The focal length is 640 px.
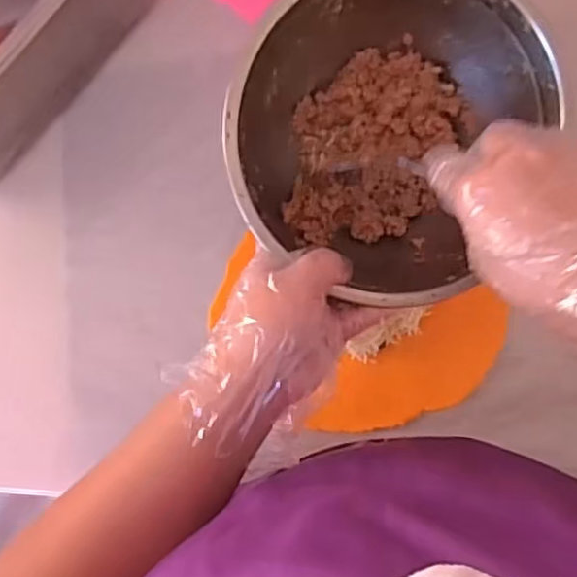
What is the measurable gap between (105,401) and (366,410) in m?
0.22

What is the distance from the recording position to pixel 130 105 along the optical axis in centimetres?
57.5

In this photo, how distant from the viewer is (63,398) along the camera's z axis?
54.8 centimetres

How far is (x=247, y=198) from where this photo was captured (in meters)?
0.37

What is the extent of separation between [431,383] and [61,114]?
15.82 inches

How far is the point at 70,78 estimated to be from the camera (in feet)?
1.78

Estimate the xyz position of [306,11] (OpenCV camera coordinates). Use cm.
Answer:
(0.8, -16.3, 38.2)

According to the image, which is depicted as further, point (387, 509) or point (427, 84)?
point (427, 84)

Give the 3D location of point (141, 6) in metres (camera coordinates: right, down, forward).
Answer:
(-0.133, -0.250, 0.565)

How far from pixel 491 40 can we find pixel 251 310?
226 mm

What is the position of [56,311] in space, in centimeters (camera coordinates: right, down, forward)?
(-21.2, 2.1, 56.3)

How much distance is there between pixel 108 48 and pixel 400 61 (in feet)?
0.90

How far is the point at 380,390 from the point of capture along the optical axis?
0.53 m

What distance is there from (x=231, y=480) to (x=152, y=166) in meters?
0.33

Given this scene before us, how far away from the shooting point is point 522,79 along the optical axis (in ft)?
1.32

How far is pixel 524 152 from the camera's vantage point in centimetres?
29.5

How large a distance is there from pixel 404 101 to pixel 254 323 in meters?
0.19

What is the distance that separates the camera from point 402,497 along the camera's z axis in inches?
10.36

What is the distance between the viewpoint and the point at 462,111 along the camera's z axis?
1.453ft
